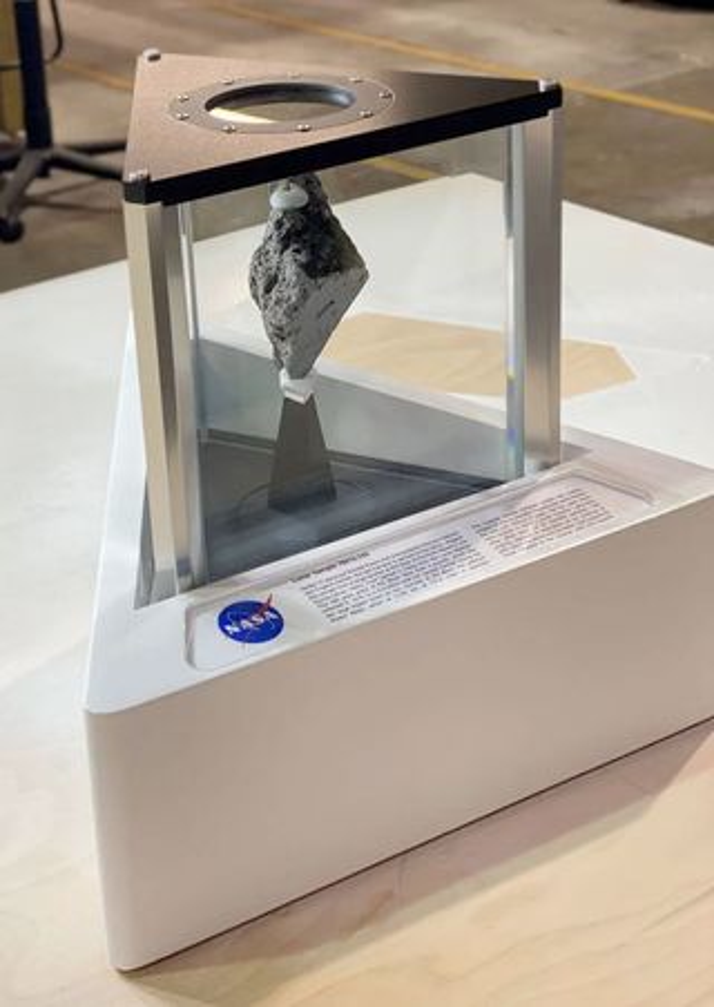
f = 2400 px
What's the biggest dimension of the metal top plate at <295, 148>?

16.5 centimetres

Could a parallel gripper set to 3 centimetres close around the lunar sample rock at <304, 275>? (Y/N)

N

how far away is the oval opening in top plate at <280, 103> from the camera in this shot

95.8 centimetres

